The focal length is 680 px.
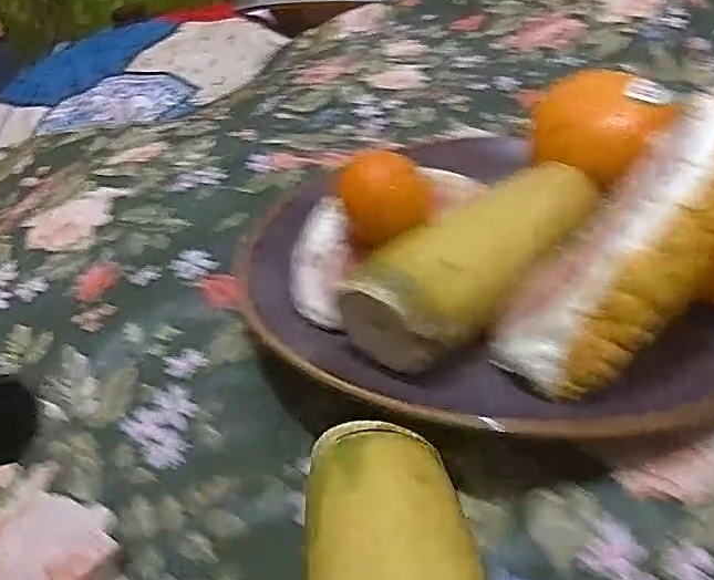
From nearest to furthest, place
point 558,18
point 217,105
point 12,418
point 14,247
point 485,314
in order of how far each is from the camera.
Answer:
point 12,418 < point 485,314 < point 14,247 < point 558,18 < point 217,105

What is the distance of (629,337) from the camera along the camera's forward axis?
0.539 ft

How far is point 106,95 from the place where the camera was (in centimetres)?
91.5

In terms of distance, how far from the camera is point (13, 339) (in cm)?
24.3

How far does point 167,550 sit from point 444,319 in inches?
3.78

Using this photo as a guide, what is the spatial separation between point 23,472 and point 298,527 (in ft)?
0.306

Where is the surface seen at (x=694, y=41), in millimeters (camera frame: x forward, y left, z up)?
(442, -238, 199)

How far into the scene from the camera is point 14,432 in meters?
0.121

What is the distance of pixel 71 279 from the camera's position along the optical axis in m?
0.266

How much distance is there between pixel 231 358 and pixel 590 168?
0.143 m

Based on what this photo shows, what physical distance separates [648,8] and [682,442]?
43.1 cm

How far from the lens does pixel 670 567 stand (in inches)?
5.49

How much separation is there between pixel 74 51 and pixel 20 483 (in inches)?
37.76

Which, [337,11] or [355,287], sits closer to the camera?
[355,287]

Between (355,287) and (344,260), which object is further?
(344,260)

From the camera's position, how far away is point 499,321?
20.0 centimetres

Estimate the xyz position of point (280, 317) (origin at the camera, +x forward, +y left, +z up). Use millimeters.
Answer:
(214, 24, -8)

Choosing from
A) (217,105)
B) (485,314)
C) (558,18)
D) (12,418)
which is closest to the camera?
(12,418)

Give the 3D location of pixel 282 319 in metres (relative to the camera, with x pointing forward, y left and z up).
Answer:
(0.213, 0.023, -0.009)

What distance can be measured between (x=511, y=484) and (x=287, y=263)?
0.111 meters

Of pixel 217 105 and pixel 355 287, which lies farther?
pixel 217 105

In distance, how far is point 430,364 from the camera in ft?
0.609

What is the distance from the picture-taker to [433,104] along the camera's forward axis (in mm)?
432
